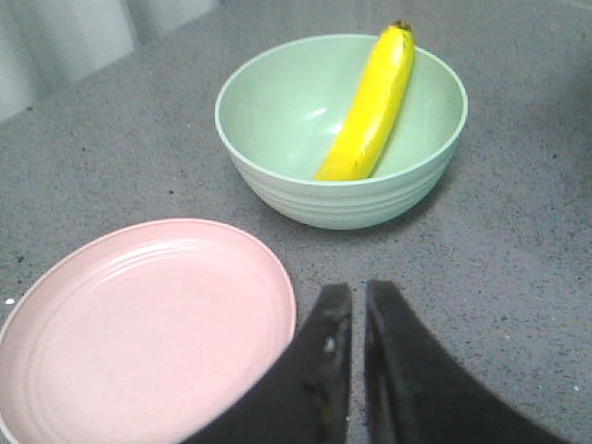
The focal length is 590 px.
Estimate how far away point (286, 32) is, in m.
0.736
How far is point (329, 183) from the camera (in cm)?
38.4
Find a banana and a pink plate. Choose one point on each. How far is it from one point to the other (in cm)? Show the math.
Banana: at (361, 138), depth ≈ 47.4 cm
Pink plate: at (157, 323), depth ≈ 41.9 cm
Offset in the image plane ≈ 19.9 cm
Depth offset = 47.4 - 41.9 = 5.5 cm
Total distance = √(offset in the image plane² + depth offset²) = √(19.9² + 5.5²) = 20.6 cm
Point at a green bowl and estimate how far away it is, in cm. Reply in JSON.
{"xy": [281, 107], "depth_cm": 52.8}
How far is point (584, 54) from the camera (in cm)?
67.3
